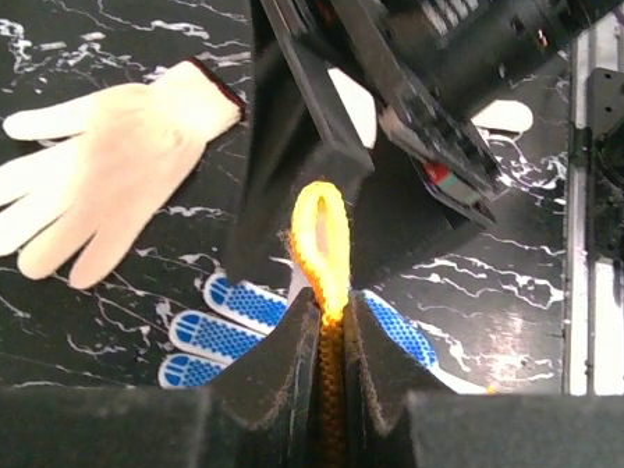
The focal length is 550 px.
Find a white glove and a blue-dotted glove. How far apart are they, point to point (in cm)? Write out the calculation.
White glove: at (87, 191), depth ≈ 40.5 cm
Blue-dotted glove: at (211, 341), depth ≈ 37.2 cm
Difference in the image plane ≈ 14.5 cm
Depth difference = 40.5 - 37.2 = 3.3 cm
Straight-line distance = √(difference in the image plane² + depth difference²) = √(14.5² + 3.3²) = 14.9 cm
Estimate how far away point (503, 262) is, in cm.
42.7
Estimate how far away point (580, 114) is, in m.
0.50
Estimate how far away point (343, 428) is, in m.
0.10
